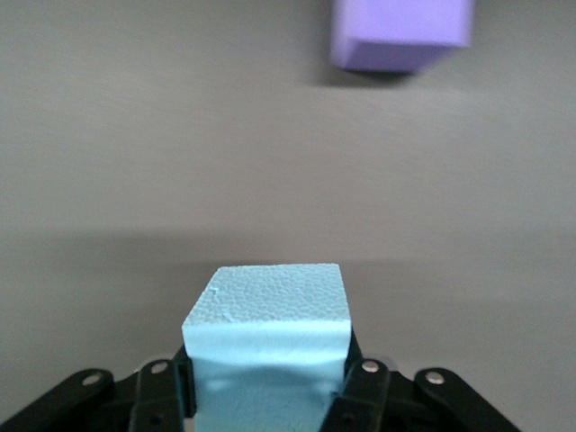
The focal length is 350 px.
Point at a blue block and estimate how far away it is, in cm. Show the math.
Pixel: (266, 328)
Edges: (185, 347), (347, 347)
Size in pixels = 347 - 185 = 162 px
True size: about 5.8 cm
Depth = focal length * true size / size in pixels = 350 * 5.8 / 162 = 12.5 cm
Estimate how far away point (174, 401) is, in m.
0.09
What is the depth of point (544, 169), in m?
0.26
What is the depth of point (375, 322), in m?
0.28
